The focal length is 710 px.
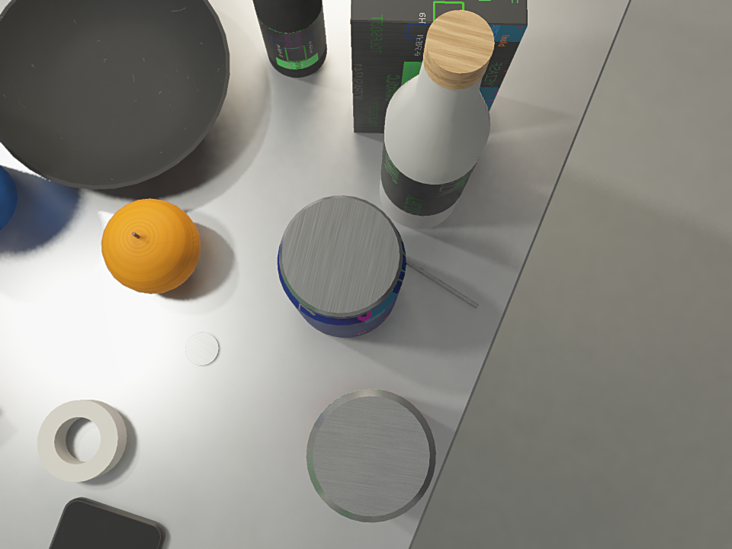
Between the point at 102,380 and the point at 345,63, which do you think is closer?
the point at 102,380

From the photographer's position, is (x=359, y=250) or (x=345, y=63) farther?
(x=345, y=63)

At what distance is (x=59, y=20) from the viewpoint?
541 millimetres

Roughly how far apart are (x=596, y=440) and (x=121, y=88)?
1.05m

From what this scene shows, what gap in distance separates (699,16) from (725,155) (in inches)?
11.48

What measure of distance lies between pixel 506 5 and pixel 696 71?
1191mm

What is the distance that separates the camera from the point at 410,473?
397 mm

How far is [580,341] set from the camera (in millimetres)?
1304

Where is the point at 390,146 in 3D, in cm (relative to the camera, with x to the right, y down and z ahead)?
(1.4, -7.4, 40.5)

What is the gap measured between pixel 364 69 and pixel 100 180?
21.0 centimetres

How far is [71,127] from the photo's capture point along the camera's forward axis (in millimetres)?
540

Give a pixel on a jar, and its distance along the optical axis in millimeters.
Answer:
[341, 265], 406 millimeters

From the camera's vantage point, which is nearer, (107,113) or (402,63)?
(402,63)

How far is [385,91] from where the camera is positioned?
46.9cm

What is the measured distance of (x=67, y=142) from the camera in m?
0.53

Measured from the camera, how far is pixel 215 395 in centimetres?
51.2

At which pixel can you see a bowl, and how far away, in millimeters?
[109,86], 547 millimeters

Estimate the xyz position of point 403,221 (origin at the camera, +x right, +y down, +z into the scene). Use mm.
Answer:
(28, -39, 521)

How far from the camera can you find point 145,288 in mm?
482
